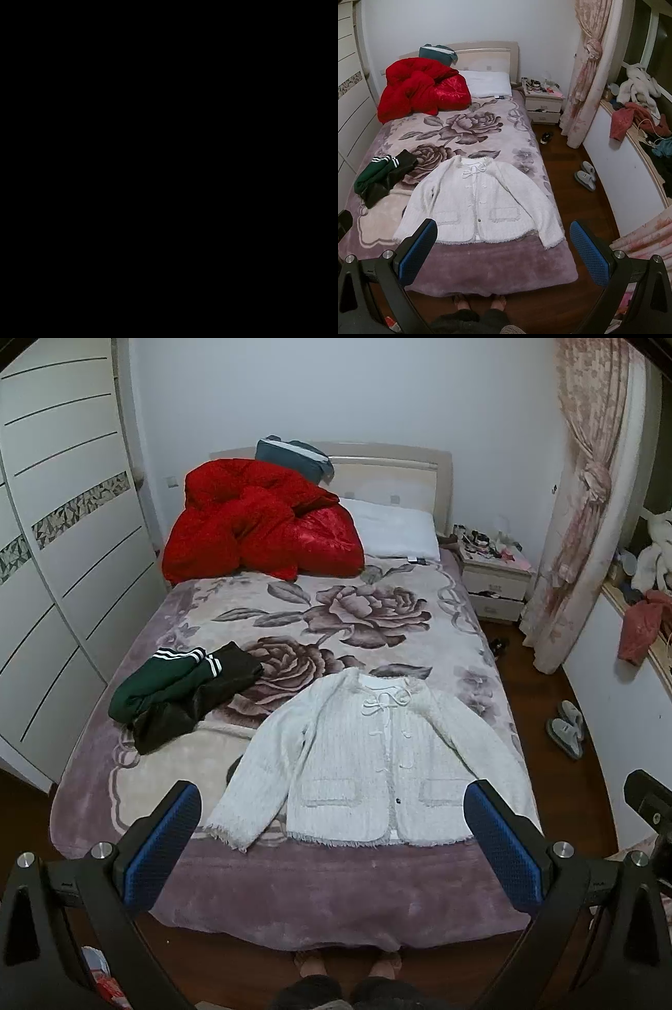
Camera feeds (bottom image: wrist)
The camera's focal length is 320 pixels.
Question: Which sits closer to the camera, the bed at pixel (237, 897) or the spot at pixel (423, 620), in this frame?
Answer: the bed at pixel (237, 897)

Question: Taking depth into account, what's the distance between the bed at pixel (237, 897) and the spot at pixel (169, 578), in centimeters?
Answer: around 167.7 cm

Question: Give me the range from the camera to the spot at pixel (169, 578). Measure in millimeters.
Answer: around 1612 mm

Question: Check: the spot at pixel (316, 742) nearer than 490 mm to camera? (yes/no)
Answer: no

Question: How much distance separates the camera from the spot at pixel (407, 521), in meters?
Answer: around 1.781 m

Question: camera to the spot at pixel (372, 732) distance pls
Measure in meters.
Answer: around 0.929 m

